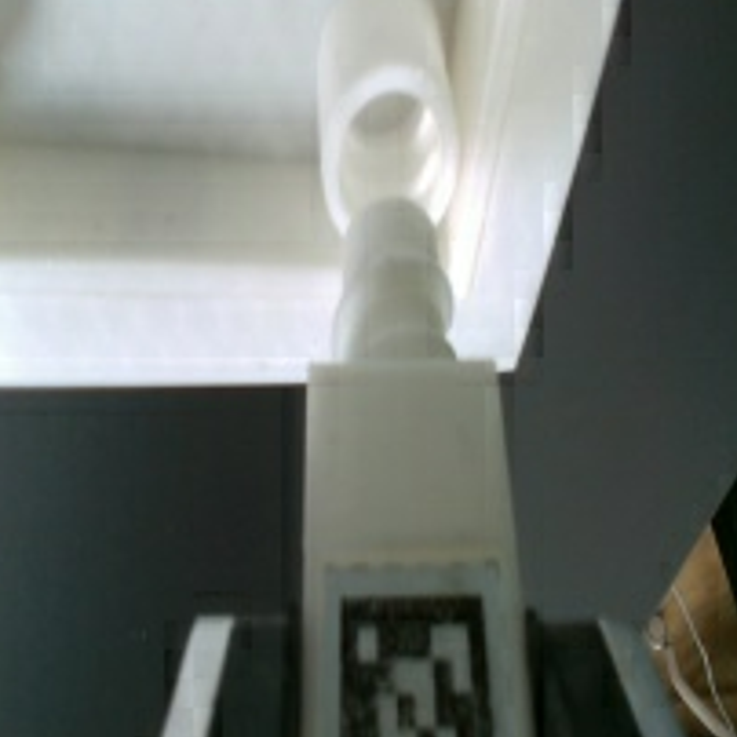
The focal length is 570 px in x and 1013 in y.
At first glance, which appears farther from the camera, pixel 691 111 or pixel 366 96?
pixel 691 111

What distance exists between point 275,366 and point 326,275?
0.022 metres

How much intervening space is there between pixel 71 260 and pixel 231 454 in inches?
3.69

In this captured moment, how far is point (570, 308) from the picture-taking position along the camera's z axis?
208mm

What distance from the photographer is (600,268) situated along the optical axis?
200 mm

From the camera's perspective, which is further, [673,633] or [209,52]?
[673,633]

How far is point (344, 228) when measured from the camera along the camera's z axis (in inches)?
5.62

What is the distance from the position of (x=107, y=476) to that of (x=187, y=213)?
101mm

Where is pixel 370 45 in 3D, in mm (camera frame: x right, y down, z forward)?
(0, -41, 130)

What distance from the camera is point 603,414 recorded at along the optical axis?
23.8cm

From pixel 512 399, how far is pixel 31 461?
18.2cm

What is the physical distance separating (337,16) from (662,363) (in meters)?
0.159

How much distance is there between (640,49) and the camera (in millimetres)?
163

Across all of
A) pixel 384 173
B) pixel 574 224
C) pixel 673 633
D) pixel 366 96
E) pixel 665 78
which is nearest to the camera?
pixel 366 96

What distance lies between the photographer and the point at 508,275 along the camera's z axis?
15.7 cm

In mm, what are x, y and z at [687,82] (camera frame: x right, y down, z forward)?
(95, -48, 170)

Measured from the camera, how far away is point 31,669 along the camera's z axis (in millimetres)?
282

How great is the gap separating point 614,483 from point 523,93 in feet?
0.545

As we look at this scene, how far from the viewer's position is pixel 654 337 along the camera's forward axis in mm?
220

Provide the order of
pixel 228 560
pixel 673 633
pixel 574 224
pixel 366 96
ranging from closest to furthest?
pixel 366 96 < pixel 574 224 < pixel 228 560 < pixel 673 633

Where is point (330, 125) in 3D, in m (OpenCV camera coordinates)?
(-0.009, -0.031, 0.131)

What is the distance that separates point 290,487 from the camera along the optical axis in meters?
0.239

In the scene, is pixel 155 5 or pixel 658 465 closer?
pixel 155 5
